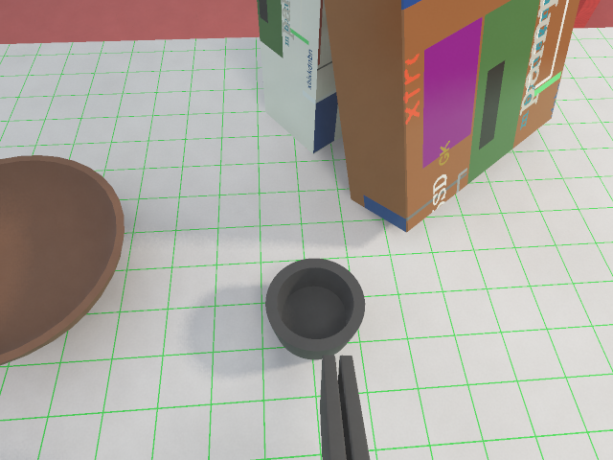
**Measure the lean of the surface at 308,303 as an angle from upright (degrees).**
90 degrees.

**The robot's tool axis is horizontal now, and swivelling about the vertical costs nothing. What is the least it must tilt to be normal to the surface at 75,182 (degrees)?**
29 degrees.

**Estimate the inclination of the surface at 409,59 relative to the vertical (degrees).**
17 degrees.

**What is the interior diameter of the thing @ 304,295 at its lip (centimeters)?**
2.9 centimetres.

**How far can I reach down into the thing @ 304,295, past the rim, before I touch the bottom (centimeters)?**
1.3 centimetres.

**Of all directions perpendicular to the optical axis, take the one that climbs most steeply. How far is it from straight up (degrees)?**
57 degrees.

